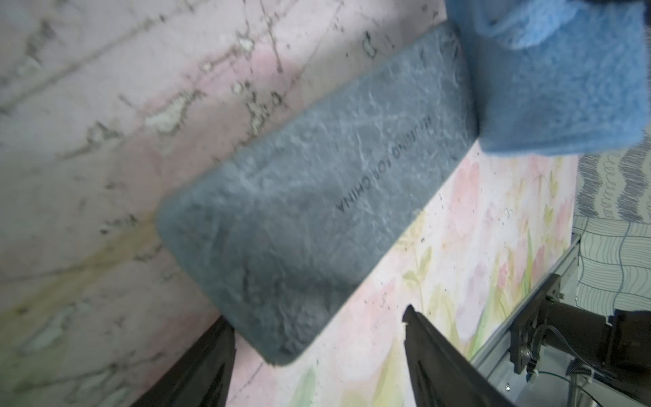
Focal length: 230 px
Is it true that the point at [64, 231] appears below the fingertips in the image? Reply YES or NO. NO.
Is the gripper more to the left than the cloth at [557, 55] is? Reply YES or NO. YES
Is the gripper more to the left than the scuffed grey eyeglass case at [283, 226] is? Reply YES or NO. NO
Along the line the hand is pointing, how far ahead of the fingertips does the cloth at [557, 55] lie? Approx. 46 millimeters.
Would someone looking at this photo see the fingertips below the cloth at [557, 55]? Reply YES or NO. YES.
